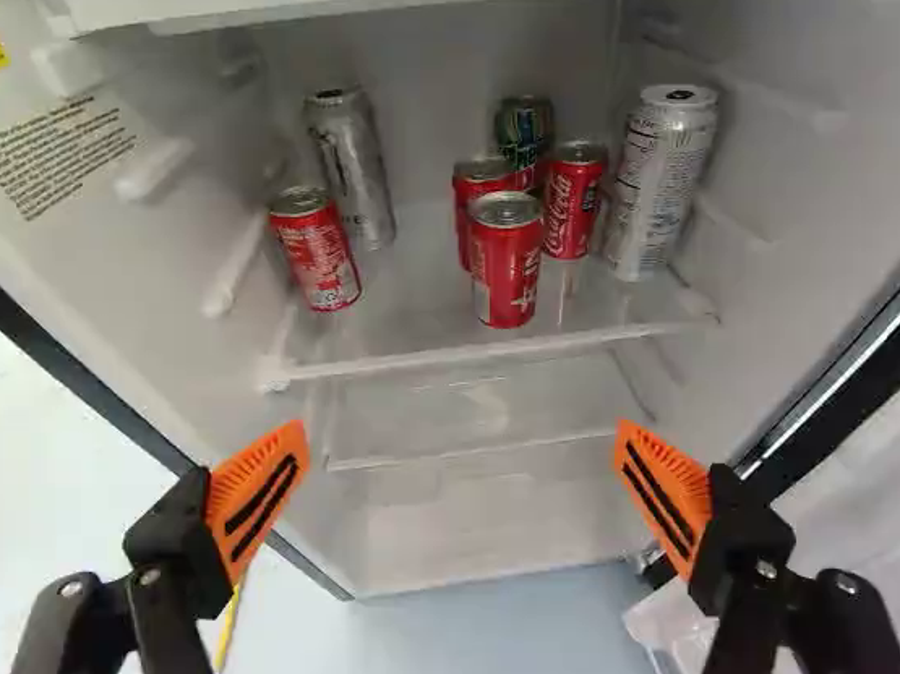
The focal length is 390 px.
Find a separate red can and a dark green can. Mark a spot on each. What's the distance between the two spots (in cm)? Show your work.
Separate red can: pixel (315, 250), depth: about 32.8 cm
Dark green can: pixel (521, 132), depth: about 41.0 cm
Gap across the image: about 23.7 cm
Depth gap = 41.0 - 32.8 = 8.2 cm
Distance = sqrt(gap across the image^2 + depth gap^2) = sqrt(23.7^2 + 8.2^2) = 25.1 cm
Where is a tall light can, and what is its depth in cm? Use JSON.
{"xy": [664, 182], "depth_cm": 30.5}
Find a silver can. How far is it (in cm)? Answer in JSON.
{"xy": [351, 166], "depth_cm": 37.2}
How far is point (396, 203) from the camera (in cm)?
50.0
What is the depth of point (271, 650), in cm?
49.8
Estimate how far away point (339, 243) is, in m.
0.34
